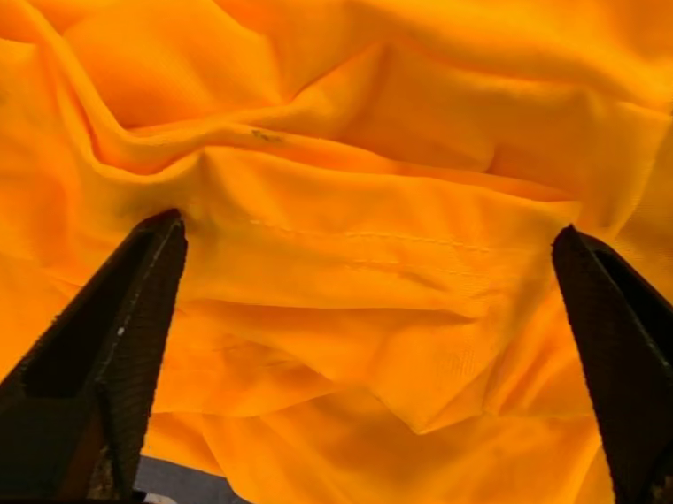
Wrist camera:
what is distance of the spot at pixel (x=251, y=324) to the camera 14.1 cm
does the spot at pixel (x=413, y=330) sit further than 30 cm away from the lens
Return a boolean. False
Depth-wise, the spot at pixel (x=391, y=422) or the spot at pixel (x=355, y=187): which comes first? The spot at pixel (x=355, y=187)
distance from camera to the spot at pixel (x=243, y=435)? 17.1 cm
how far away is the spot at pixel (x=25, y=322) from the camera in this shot 16.4 cm
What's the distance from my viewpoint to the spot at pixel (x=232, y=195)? 11.6 cm
